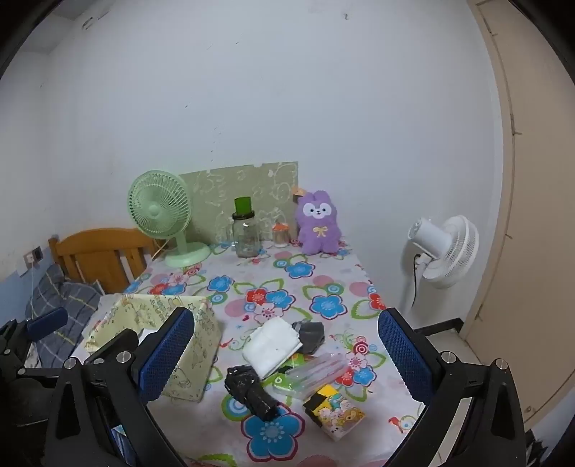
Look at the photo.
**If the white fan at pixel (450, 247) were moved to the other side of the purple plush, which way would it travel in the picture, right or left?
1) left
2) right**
1)

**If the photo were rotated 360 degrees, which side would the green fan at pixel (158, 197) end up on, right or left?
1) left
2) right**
1)

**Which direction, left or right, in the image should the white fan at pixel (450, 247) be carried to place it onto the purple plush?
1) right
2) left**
2)

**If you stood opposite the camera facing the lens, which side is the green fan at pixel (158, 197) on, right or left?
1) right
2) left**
1)

